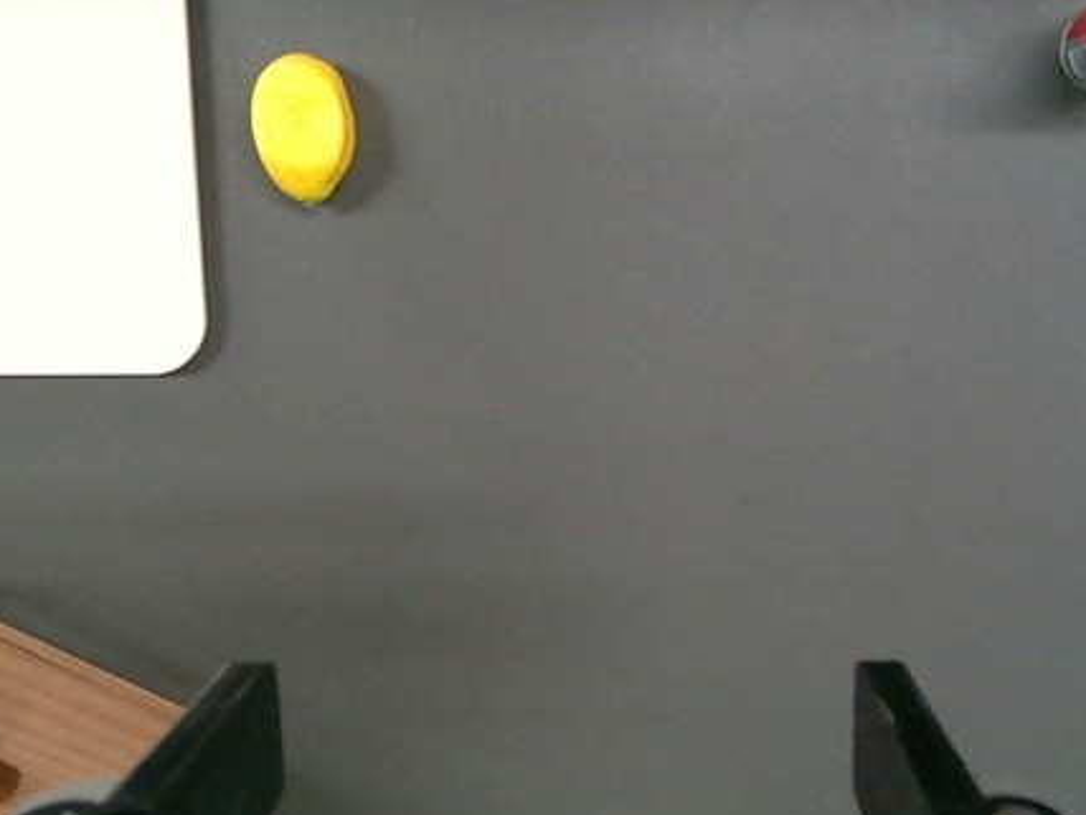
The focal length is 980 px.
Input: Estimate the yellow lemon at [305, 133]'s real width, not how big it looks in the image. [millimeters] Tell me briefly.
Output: A gripper closing on the yellow lemon at [305, 133] needs an opening of about 57 mm.
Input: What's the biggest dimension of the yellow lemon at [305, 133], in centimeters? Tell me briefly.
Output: From one end to the other, the yellow lemon at [305, 133] is roughly 8.4 cm.
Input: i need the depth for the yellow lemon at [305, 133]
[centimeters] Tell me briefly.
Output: The yellow lemon at [305, 133] is at a depth of 55.9 cm.
